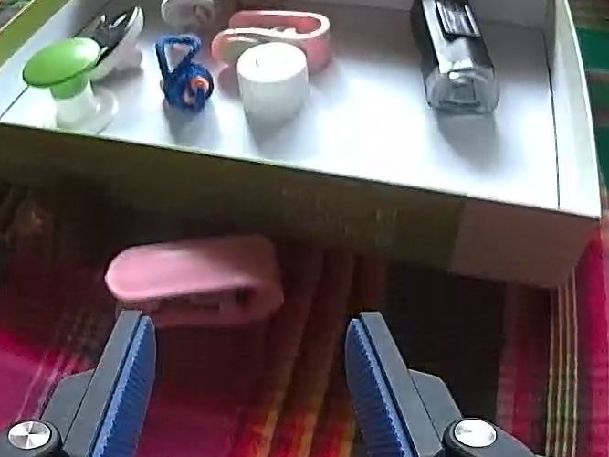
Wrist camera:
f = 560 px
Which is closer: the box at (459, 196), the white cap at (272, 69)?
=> the box
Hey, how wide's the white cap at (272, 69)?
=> 2.6 cm
